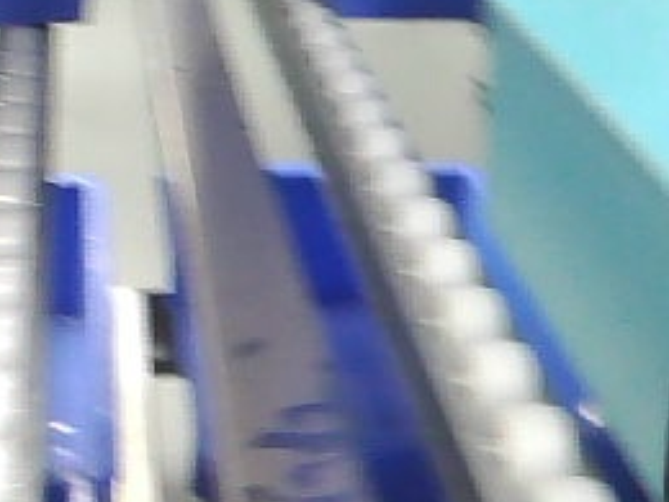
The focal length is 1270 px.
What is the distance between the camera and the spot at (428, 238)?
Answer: Approximately 0.524m.
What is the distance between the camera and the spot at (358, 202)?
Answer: Approximately 0.570m.
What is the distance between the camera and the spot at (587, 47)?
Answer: Approximately 0.524m.
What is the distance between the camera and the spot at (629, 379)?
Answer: Approximately 0.422m.
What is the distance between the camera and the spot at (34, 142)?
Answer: Approximately 0.618m.
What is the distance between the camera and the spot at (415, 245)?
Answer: Approximately 0.520m.
